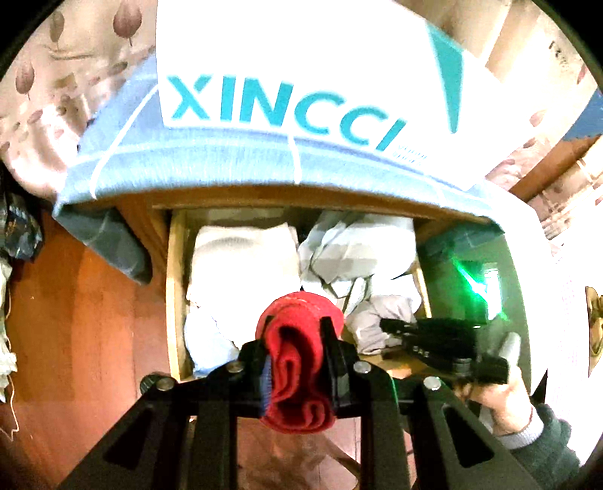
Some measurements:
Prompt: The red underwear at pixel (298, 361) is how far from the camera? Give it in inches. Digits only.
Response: 4

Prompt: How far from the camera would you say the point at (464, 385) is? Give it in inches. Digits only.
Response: 6

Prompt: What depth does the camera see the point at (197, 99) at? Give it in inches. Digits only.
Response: 4

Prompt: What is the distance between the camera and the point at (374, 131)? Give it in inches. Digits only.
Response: 6

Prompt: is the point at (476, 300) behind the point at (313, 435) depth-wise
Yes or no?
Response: no

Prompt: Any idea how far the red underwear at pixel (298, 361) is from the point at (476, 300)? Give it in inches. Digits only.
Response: 6

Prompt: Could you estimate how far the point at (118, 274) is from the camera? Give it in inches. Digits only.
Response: 19

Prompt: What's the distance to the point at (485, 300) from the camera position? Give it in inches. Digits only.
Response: 6

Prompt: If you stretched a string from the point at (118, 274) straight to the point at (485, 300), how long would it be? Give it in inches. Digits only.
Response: 29

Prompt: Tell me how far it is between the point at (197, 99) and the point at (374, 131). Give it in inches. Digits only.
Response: 5

